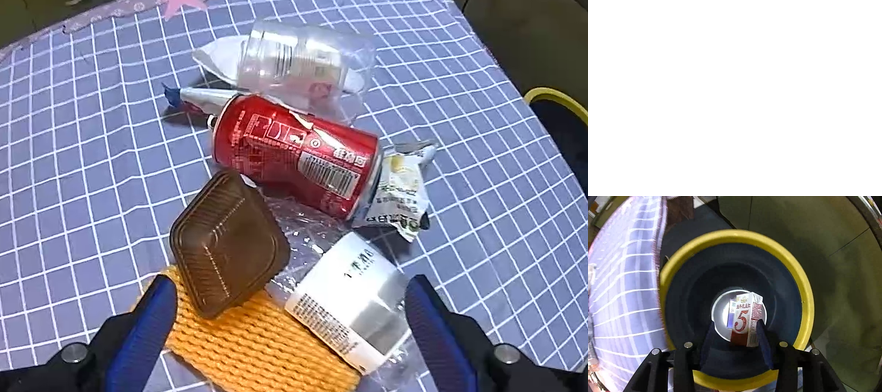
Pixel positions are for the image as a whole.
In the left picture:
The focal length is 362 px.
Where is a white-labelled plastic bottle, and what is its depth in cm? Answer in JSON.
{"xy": [353, 303], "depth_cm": 18.7}
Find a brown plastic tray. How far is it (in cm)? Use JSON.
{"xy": [226, 253], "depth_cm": 20.0}
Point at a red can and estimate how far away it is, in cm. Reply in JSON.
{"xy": [300, 153], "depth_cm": 22.3}
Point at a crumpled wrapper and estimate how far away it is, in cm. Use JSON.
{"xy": [403, 186], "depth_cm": 24.3}
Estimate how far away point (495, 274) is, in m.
0.25
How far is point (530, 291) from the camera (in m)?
0.25
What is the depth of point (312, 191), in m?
0.23
